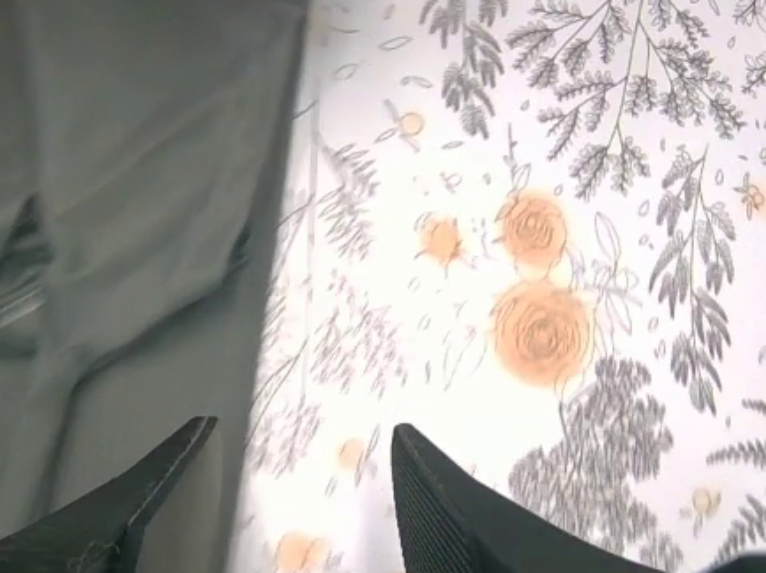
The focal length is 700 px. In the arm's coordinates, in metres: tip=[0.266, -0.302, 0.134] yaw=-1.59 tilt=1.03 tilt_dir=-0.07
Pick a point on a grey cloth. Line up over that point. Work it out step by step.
Grey cloth: pixel (22, 124)
Spot straight below the gripper: (279, 445)
Gap right in the picture ≈ -0.099 m
Gap up in the picture ≈ 0.120 m
Picture right, in the arm's axes = (cos(yaw), sin(yaw)) = (cos(-1.59), sin(-1.59)) = (-0.019, -1.000)
Picture up, in the arm's axes = (-sin(yaw), cos(yaw)) = (1.000, -0.019)
Move = gap right * picture right + gap up * picture up = -0.099 * (-0.019, -1.000) + 0.120 * (1.000, -0.019) = (0.122, 0.097) m
Goal = tip + move = (0.266, -0.302) + (0.122, 0.097) = (0.388, -0.205) m
Length of the move = sqrt(0.122^2 + 0.097^2) = 0.156 m
Lined up to begin with (within 0.02 m)? 0.156 >= 0.02, so no
